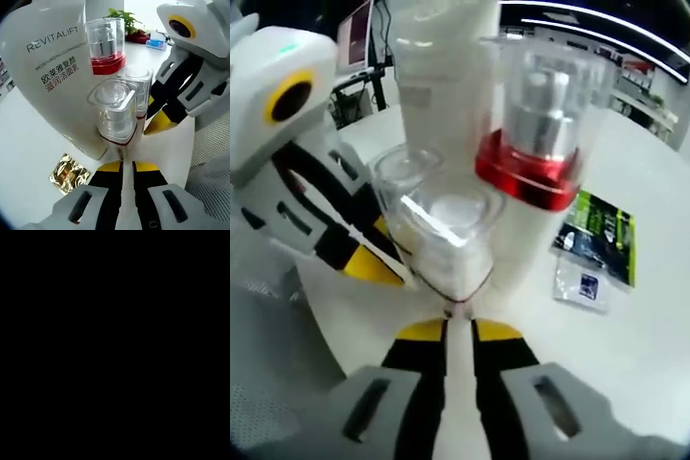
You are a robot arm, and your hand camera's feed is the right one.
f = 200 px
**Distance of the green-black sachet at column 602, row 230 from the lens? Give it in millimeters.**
roughly 192 mm

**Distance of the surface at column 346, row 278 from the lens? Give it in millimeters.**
roughly 172 mm

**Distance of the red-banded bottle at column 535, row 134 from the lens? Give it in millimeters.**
roughly 51 mm

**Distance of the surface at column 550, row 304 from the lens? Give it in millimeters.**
roughly 153 mm

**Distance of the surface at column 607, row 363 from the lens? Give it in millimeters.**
roughly 110 mm

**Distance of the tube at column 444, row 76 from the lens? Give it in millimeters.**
roughly 58 mm

